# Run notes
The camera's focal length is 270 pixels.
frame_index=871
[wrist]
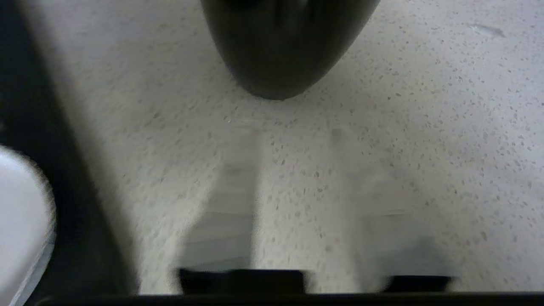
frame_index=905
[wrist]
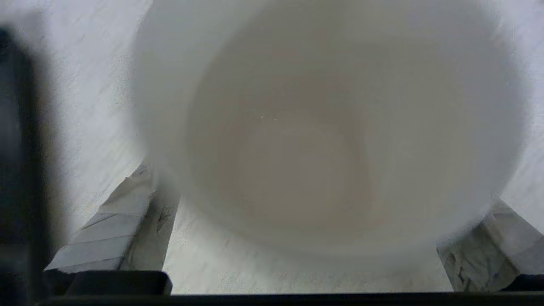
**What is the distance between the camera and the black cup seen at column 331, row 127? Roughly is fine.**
Roughly 152mm

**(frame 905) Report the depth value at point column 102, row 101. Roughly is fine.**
Roughly 161mm

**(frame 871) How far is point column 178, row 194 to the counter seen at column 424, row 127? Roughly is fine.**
Roughly 162mm

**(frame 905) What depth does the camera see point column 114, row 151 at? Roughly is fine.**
Roughly 154mm

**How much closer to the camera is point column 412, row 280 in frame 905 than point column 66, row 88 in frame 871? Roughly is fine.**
29mm

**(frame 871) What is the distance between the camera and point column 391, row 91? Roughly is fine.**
Roughly 189mm

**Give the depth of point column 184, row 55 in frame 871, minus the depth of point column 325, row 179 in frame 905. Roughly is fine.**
31mm

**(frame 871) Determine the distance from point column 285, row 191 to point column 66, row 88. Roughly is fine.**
Roughly 146mm

